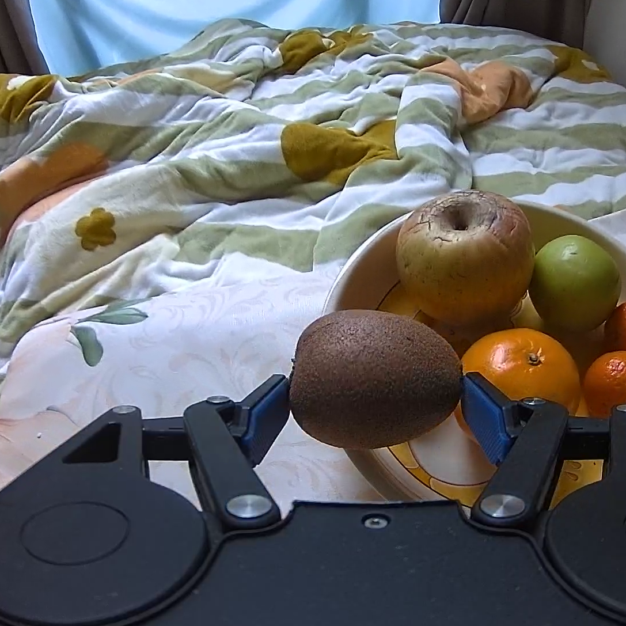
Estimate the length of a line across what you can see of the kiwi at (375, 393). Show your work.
True span ≈ 4.6 cm
Opposite edges: (375, 311), (375, 448)
Apparent span = 448 - 311 = 137 px
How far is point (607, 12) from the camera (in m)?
0.897
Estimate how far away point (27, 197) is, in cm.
54.1
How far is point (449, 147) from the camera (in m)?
0.564
